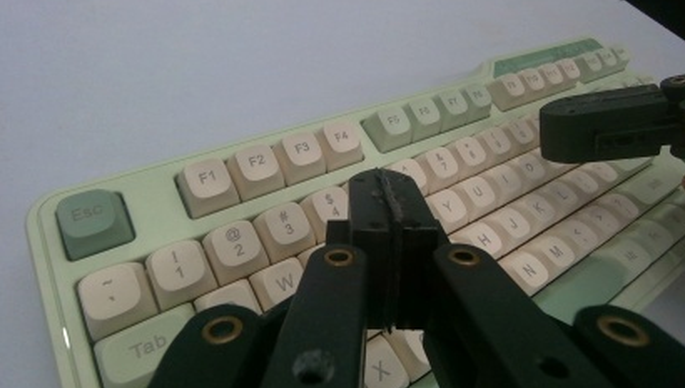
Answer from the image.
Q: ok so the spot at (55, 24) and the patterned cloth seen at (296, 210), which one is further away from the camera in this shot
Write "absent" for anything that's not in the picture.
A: absent
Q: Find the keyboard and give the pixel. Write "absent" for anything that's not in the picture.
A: (238, 203)
